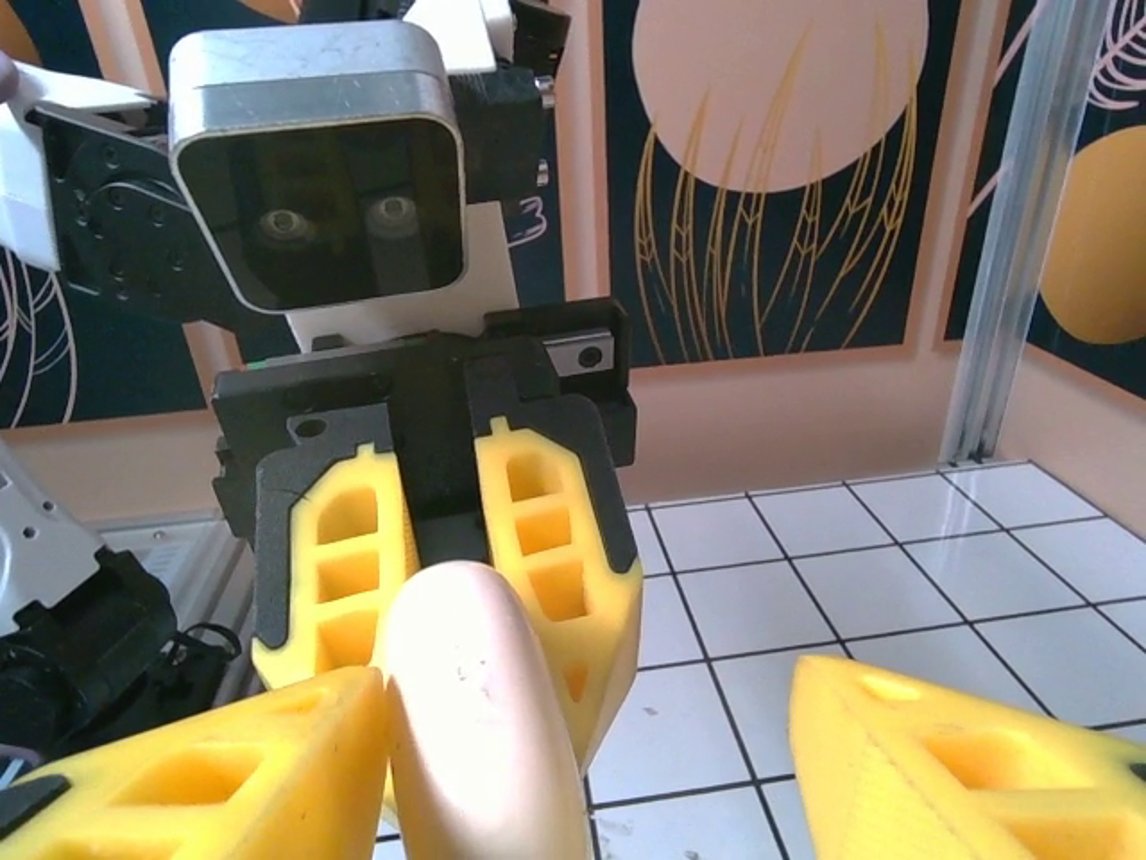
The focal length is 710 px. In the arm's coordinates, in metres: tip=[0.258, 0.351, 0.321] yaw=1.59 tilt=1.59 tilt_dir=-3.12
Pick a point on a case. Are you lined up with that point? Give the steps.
Case: at (475, 701)
Where the gripper would land if lowered straight down: (588, 707)
Error right in the image ≈ -0.014 m
Error up in the image ≈ -0.005 m
Image right, in the arm's axes = (cos(yaw), sin(yaw)) = (cos(1.59), sin(1.59)) = (-0.019, 1.000)
Image up, in the arm's axes = (-sin(yaw), cos(yaw)) = (-1.000, -0.019)
Move = error right × image right + error up × image up = -0.014 × (-0.019, 1.000) + (-0.005) × (-1.000, -0.019) = (0.005, -0.014) m
Goal = tip + move = (0.258, 0.351) + (0.005, -0.014) = (0.263, 0.337) m
Distance to move = √(0.005² + (-0.014)²) = 0.015 m
Lined up (within 0.02 m)? 0.015 < 0.02, so yes
